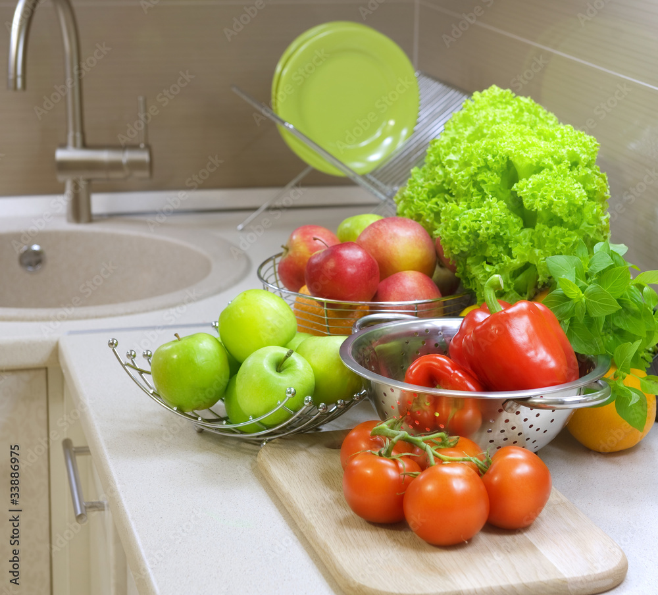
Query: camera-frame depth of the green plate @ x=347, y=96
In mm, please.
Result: 1794 mm
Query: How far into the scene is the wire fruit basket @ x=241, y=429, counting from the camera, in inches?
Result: 44.2 in
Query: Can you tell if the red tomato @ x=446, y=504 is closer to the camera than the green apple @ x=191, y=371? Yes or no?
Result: Yes
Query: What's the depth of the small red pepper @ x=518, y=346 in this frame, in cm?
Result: 101.7 cm
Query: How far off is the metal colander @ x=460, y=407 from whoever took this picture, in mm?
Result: 1008 mm
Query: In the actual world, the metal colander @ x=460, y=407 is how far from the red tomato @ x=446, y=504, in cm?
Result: 10.6 cm
